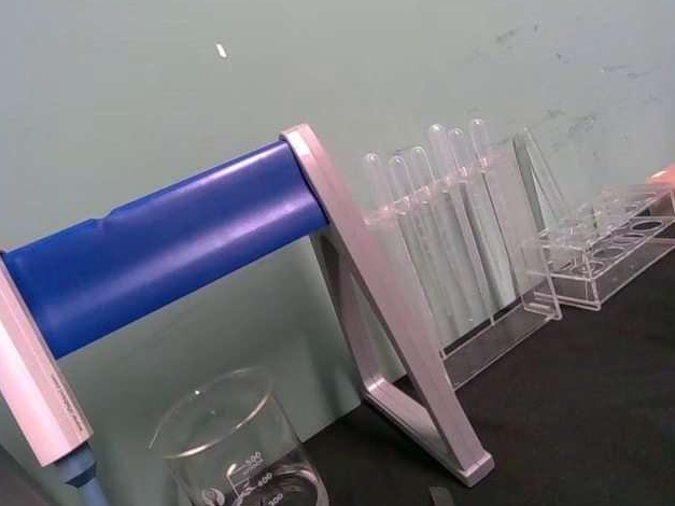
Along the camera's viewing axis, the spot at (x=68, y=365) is 13.7 inches out.
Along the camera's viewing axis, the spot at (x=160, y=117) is 14.2 inches out.
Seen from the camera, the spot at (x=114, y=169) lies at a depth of 13.8 inches.
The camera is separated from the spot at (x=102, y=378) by 14.2 inches.
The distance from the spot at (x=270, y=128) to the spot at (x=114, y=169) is 5.5 inches.
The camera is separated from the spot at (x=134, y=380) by 14.7 inches.
